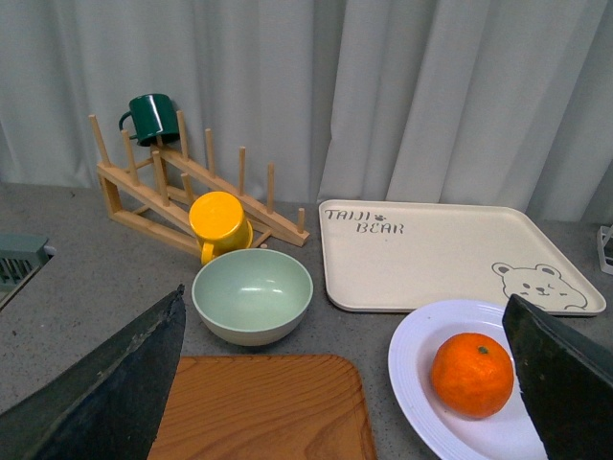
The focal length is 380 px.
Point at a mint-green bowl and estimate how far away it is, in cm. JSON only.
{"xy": [252, 294], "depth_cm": 49.0}
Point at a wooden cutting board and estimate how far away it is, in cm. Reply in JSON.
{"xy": [297, 406], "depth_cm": 36.8}
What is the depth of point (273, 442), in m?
0.34
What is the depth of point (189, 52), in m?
0.59
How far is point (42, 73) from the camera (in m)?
0.62
